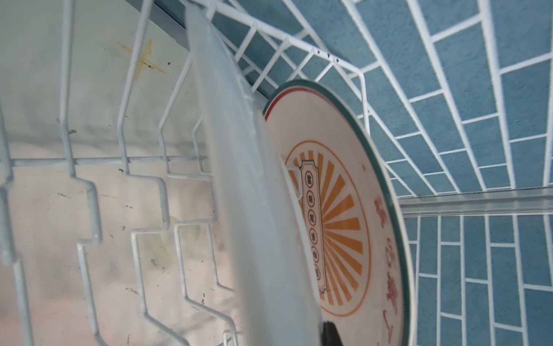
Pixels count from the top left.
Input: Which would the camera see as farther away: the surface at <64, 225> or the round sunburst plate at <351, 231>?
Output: The surface at <64, 225>.
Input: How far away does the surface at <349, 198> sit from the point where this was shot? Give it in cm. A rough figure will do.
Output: 14cm.
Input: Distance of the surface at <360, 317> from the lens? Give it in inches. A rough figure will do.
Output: 5in.
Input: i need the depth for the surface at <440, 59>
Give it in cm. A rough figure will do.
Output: 22cm.
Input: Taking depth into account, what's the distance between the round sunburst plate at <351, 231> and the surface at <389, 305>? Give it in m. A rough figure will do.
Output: 0.05m.
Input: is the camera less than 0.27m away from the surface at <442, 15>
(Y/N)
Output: Y.
